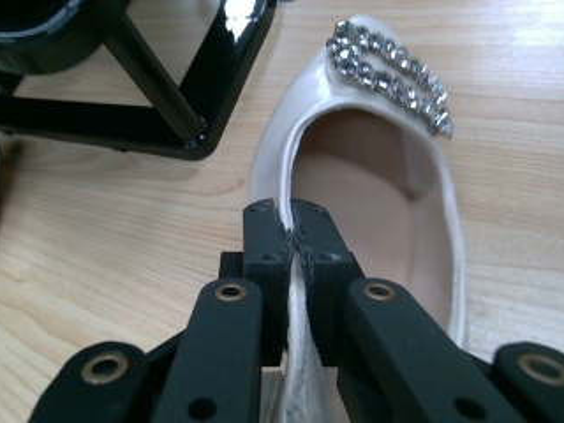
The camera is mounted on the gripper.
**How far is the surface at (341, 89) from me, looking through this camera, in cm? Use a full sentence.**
The surface at (341, 89) is at a depth of 12 centimeters.

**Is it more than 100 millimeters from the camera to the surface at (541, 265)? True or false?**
True.

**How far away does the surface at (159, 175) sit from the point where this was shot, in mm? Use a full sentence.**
The surface at (159, 175) is at a depth of 230 millimeters.

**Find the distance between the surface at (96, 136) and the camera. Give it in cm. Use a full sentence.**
The surface at (96, 136) appears at a camera distance of 25 centimeters.

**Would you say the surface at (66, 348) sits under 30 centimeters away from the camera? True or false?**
True.

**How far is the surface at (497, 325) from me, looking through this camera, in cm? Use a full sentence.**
In camera coordinates, the surface at (497, 325) has a depth of 15 centimeters.

